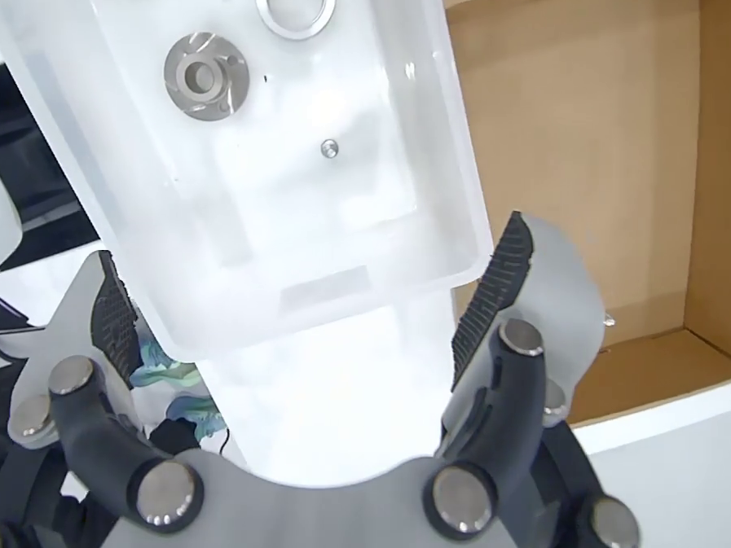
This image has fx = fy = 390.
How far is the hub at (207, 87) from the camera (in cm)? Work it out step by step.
True size: about 5.6 cm
Edge pixels: (201, 33), (211, 121)
Size in pixels = sqrt((211 - 201)^2 + (121 - 33)^2) = 89 px
Depth = focal length * true size / size in pixels = 390 * 5.6 / 89 = 24.5 cm
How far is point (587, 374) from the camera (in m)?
0.326
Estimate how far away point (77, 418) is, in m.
0.070
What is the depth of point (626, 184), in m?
0.291
